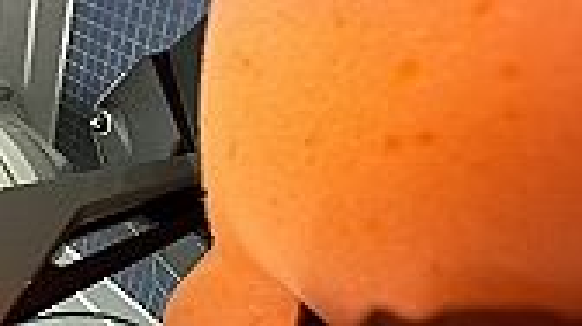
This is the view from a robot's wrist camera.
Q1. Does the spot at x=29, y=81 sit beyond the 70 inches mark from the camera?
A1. No

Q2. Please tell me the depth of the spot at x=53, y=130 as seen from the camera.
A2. 116.0 centimetres

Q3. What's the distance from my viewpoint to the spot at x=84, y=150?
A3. 112.8 centimetres

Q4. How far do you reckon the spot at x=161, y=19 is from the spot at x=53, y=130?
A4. 66.4 centimetres

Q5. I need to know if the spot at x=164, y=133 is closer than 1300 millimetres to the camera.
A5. Yes

